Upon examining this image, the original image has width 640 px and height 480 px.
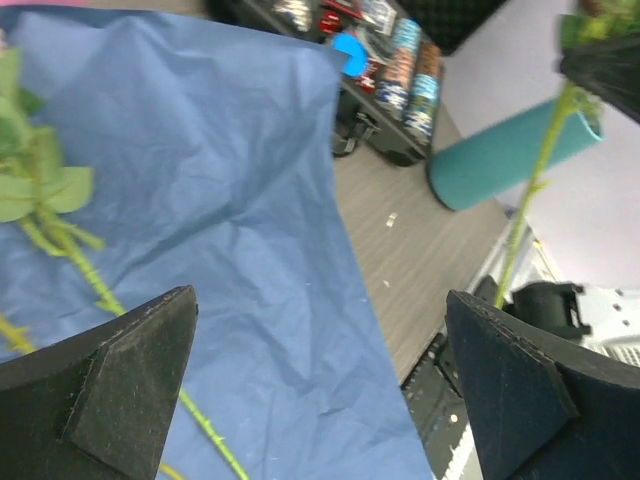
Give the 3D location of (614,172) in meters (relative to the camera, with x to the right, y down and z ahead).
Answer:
(0.477, -0.110, 0.685)

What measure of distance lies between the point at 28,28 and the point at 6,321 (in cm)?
20.6

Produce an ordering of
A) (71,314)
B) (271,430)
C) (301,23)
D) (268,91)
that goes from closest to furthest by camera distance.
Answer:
(71,314) → (271,430) → (268,91) → (301,23)

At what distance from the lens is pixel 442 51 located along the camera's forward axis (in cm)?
66.4

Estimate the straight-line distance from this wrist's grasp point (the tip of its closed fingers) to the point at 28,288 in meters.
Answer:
0.25

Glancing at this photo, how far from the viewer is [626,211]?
2.309 feet

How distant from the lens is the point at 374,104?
0.52 metres

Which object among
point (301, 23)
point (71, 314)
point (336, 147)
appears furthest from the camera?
point (336, 147)

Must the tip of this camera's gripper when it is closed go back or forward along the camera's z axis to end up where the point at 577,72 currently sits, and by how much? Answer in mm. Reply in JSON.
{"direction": "forward", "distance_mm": 67}

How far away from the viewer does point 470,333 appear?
12.2cm

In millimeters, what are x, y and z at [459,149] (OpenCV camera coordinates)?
(200, -130, 615)

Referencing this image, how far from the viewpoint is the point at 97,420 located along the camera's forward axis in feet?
0.28

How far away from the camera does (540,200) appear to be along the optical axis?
77.7 centimetres

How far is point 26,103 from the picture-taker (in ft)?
1.02

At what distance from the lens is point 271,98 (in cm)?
42.4

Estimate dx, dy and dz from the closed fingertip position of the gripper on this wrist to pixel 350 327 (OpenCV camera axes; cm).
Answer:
(3.4, 7.5, 31.6)

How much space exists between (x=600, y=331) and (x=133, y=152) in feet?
1.65

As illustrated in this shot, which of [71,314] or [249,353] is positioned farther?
[249,353]

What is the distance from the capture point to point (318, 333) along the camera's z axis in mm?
437

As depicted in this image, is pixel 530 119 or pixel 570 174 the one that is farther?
pixel 570 174

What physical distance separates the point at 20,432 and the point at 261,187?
0.37m

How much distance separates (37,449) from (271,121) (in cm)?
38.5

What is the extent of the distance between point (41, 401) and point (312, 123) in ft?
1.44

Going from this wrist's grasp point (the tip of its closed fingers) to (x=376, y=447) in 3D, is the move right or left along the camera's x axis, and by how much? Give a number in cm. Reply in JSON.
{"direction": "right", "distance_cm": 5.8}

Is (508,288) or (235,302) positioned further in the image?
(508,288)

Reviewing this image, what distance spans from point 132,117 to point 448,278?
0.45m

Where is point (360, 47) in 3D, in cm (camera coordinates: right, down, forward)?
(4.9, -23.3, 52.1)
